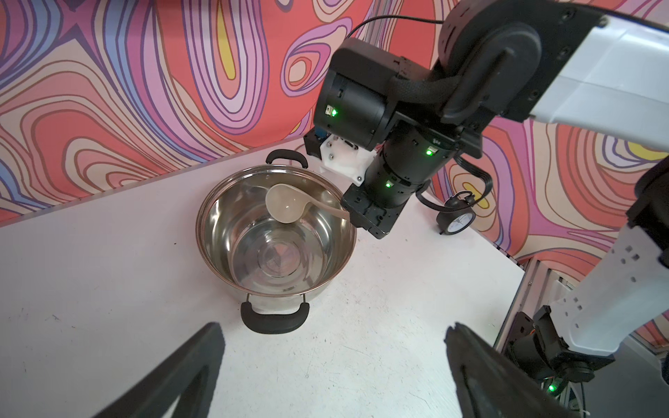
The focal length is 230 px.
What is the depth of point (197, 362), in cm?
8.0
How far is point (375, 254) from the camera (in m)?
0.534
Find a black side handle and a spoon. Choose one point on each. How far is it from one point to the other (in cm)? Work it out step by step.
Black side handle: pixel (263, 324), depth ≈ 28.4 cm
Spoon: pixel (286, 201), depth ≈ 50.5 cm
Offset in the image plane ≈ 14.5 cm
Depth offset = 50.5 - 28.4 = 22.1 cm
Straight-line distance = √(offset in the image plane² + depth offset²) = √(14.5² + 22.1²) = 26.4 cm
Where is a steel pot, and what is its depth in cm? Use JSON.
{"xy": [277, 262], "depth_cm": 46.9}
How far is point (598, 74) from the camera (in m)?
0.139
